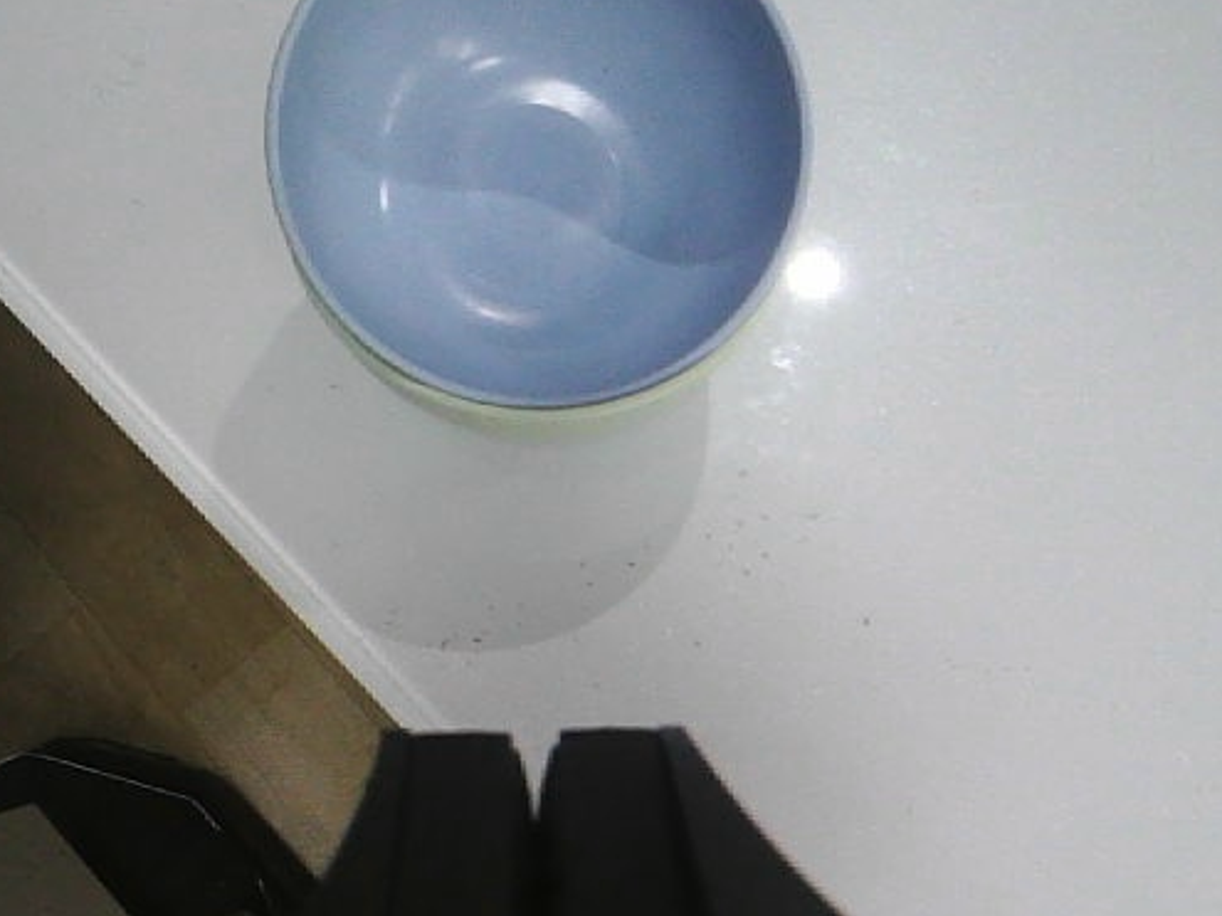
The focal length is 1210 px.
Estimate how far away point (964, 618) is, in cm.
33.9
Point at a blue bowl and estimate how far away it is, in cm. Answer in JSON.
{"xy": [534, 129], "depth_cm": 35.7}
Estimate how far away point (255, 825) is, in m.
1.015
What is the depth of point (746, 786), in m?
0.323
